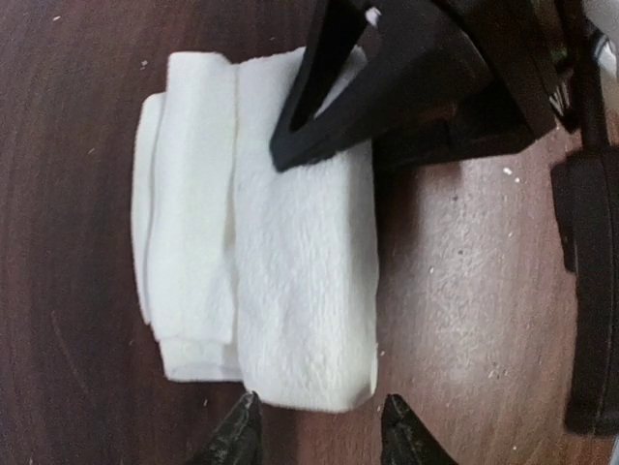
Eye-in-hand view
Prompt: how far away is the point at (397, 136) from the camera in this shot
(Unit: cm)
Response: 11 cm.

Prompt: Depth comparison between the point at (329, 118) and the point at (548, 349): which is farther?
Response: The point at (548, 349).

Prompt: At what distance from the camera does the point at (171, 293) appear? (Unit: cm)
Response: 12 cm.

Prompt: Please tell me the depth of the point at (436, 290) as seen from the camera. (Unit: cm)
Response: 14 cm.

